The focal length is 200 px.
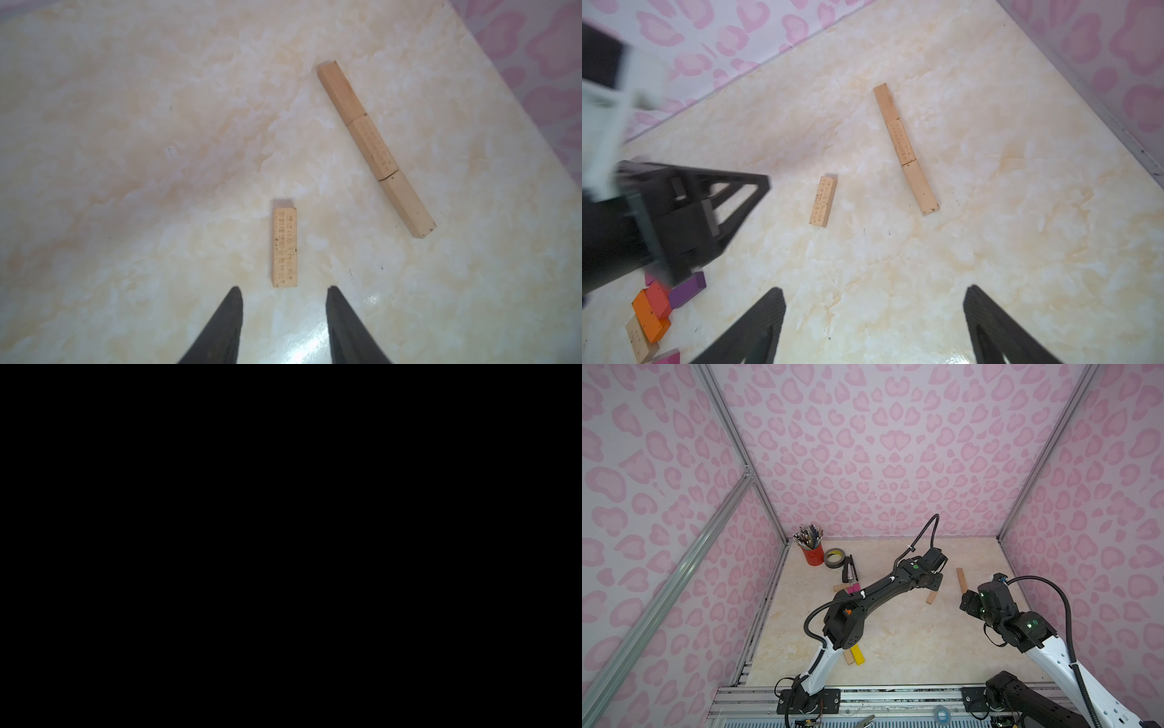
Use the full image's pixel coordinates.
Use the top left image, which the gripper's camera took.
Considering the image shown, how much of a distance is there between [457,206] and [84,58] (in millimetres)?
481

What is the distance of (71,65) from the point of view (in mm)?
229

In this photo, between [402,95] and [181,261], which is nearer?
[181,261]

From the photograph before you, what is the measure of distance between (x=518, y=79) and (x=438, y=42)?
0.165 metres

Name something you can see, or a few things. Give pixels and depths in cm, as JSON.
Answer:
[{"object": "single printed wood block", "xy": [285, 247], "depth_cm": 21.3}]

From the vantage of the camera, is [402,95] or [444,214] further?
[402,95]

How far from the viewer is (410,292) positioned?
236 mm

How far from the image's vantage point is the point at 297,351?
21.1 centimetres

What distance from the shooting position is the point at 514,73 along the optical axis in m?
0.339

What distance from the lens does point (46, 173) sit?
0.208 meters

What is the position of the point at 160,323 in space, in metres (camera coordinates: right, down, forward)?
(-0.121, 0.131, 0.199)

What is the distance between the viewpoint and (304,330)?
0.706 ft

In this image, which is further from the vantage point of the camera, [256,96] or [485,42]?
[485,42]

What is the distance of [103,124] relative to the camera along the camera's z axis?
8.77 inches

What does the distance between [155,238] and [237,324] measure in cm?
17.1

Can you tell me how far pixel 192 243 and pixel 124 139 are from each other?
130 millimetres

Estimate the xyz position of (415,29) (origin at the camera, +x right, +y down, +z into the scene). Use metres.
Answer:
(0.195, -0.211, 0.303)

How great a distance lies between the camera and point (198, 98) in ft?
0.792
